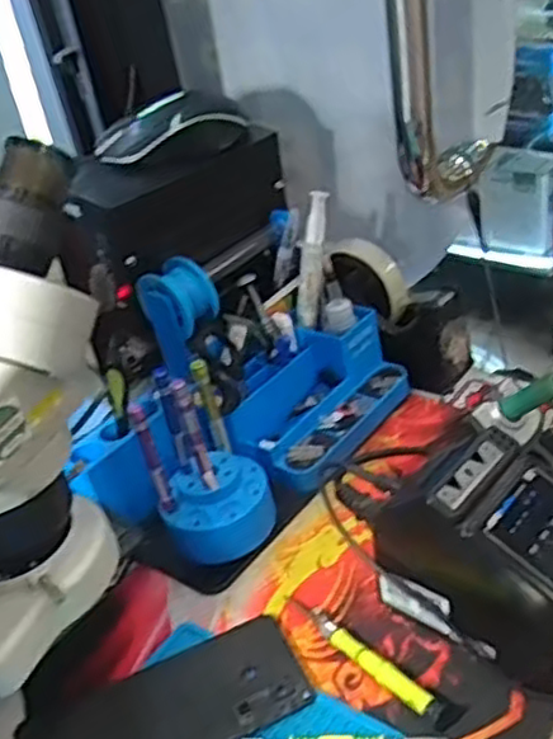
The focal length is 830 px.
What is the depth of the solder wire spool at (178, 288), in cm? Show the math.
Edges: (148, 274), (189, 338)
True size across the line of sight: about 5.6 cm
Size in the image = sqrt((189 - 148)^2 + (338 - 274)^2) = 76 px
Distance from the camera = focal length * true size / size in the image = 830 * 5.6 / 76 = 61.2 cm
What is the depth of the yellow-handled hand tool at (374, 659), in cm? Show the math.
Edges: (290, 599), (460, 717)
True size across the line of sight: about 12.5 cm
Size in the image = sqrt((460 - 290)^2 + (717 - 599)^2) = 207 px
Distance from the camera = focal length * true size / size in the image = 830 * 12.5 / 207 = 50.1 cm
